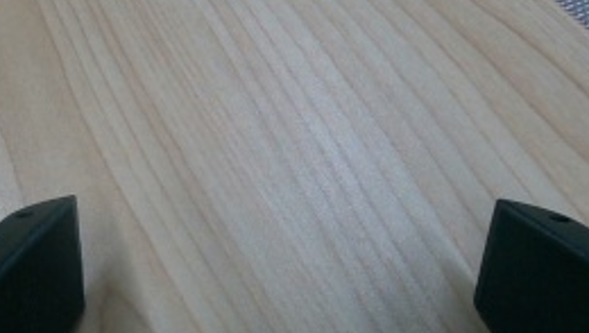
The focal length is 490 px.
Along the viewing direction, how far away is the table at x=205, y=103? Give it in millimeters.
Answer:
168 mm
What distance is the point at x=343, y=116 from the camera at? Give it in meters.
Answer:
0.171 m
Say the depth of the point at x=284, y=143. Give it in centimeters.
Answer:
16.2 cm
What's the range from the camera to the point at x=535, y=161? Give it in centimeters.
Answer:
16.9 cm
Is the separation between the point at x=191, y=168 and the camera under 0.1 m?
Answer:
no
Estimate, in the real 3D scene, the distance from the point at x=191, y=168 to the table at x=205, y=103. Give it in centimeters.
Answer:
2.7 cm
